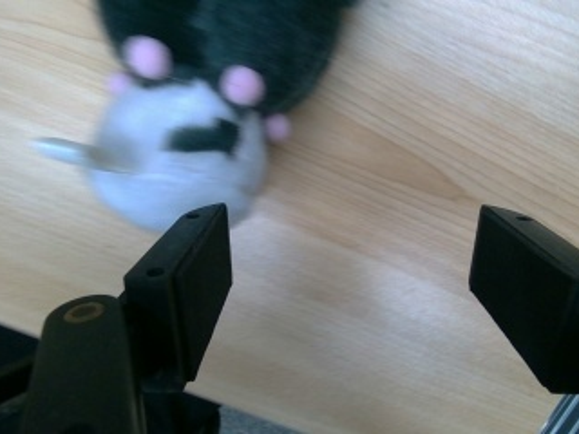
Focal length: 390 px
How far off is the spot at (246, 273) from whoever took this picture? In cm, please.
17.0 centimetres.

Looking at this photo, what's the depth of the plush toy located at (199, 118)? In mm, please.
109 millimetres.

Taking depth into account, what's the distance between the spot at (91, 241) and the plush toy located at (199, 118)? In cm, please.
9.3 centimetres.

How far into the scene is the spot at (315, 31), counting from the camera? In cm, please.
11.5 centimetres.

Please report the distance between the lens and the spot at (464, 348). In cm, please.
17.0 centimetres.

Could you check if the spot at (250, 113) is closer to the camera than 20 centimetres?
Yep.

